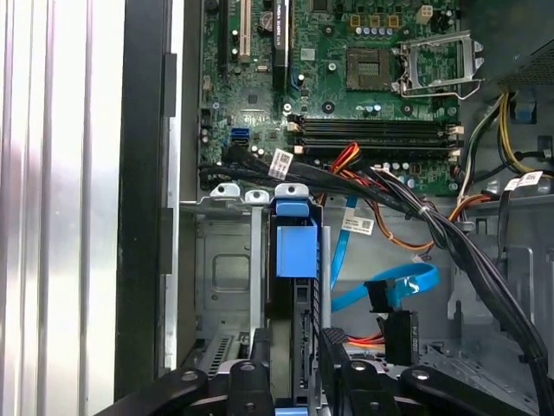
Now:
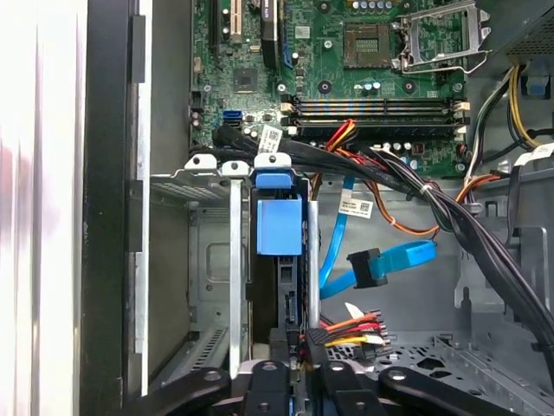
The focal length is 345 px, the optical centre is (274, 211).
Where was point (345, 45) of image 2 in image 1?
[348, 68]
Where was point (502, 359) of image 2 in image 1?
[490, 366]
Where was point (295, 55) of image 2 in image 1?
[301, 76]
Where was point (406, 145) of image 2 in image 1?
[404, 165]
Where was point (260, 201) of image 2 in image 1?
[279, 227]
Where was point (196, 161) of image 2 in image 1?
[221, 190]
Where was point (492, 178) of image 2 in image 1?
[483, 198]
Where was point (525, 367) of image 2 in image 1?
[510, 374]
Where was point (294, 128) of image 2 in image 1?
[300, 148]
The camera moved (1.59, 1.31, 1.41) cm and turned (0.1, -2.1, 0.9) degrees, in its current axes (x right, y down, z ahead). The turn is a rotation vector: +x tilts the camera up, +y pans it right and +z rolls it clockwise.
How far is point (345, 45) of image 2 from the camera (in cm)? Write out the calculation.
Match in image 1: (348, 68)
Lens distortion: small
Without the rotation = (348, 68) rotated by (-0.1, 2.1, -0.9) degrees = (359, 66)
Shift in y = 66 − 45 = 21 px
Pixels from centre = 66 − 211 = -145 px
Depth = (focal length × move down − pixels from centre × move ahead) / shift = (345 × 1.31 − (-145) × 1.41) / 21 = (451.95 − (-204.45)) / 21 = 656.4 / 21 = 31.3 cm
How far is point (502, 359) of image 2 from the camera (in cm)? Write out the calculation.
Match in image 1: (490, 366)
Lens distortion: small
Without the rotation = (490, 366) rotated by (-0.1, 2.1, -0.9) degrees = (511, 367)
Shift in x = 511 − 502 = 9 px, too small to triangulate
Estimated depth ≈ 25.9 cm
